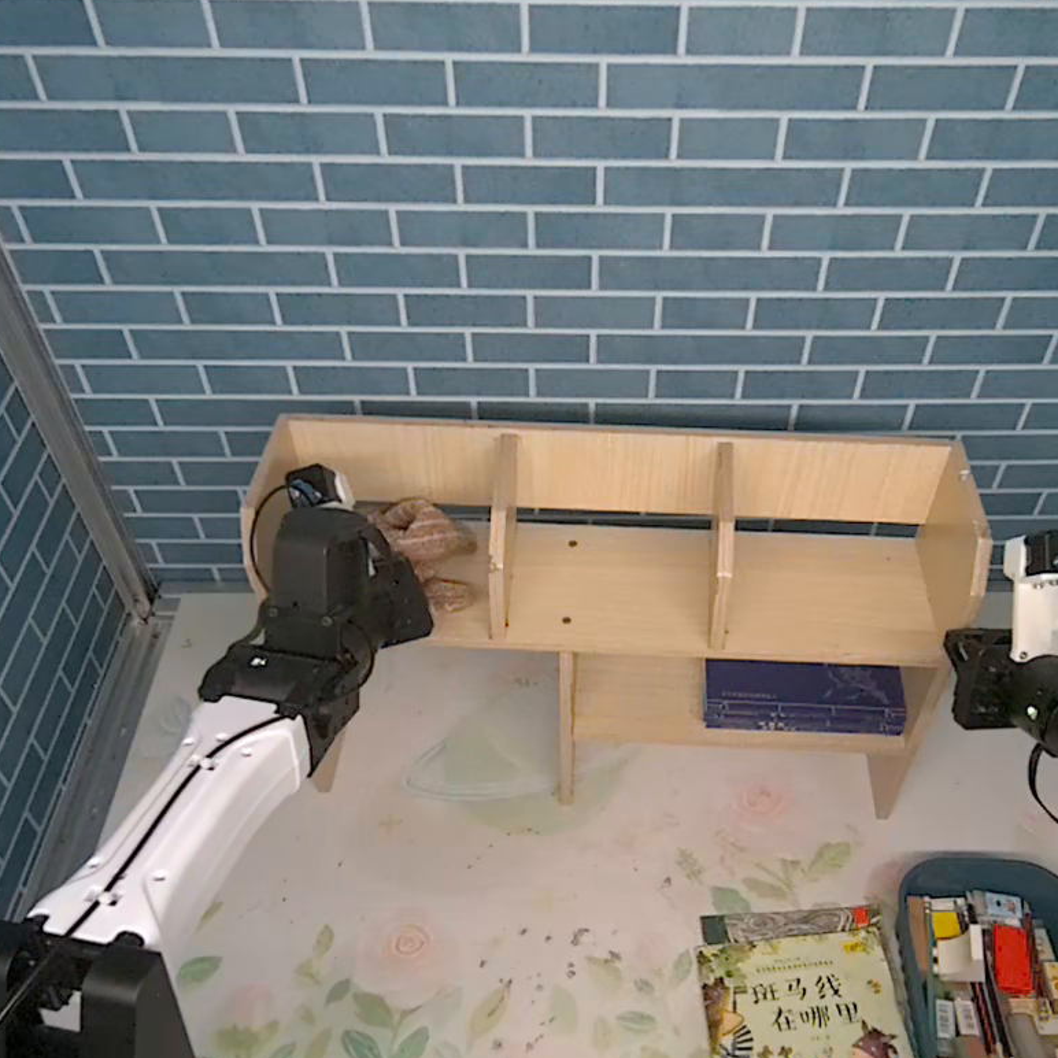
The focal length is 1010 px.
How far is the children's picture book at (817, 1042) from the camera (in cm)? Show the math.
Physical size ≈ 16.8 cm
Endpoints: (721, 1057), (913, 1027)
Size in pixels = √((913 - 721)² + (1057 - 1027)²) = 194 px
Distance from the camera = focal length × physical size / size in pixels = 1010 × 16.8 / 194 = 87.5 cm
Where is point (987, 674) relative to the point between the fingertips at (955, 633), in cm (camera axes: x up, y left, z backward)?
-3.4, 1.5, 10.1
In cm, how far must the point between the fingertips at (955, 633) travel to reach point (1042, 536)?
13.5
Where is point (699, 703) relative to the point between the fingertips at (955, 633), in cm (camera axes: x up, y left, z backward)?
-6.1, 19.3, -13.3
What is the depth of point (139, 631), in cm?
124.9
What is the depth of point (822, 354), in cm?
102.9
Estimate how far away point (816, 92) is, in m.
0.836
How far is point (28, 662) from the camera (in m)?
1.029
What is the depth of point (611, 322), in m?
0.994
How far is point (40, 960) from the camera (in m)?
0.465
